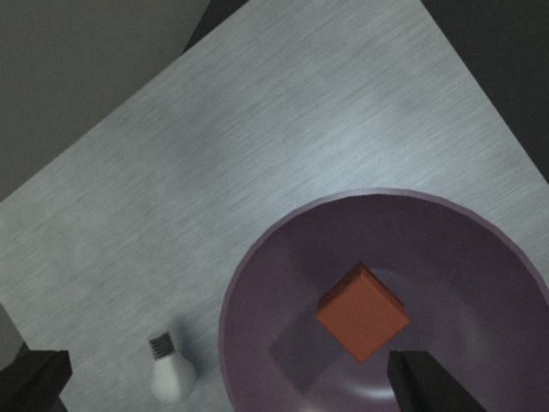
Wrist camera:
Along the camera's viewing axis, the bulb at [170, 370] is 9.5 in out.
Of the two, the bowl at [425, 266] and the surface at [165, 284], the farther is the surface at [165, 284].
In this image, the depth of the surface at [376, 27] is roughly 8.8 in.
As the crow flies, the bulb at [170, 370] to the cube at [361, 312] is 4.7 in.
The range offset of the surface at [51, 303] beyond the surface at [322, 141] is 1.7 in.
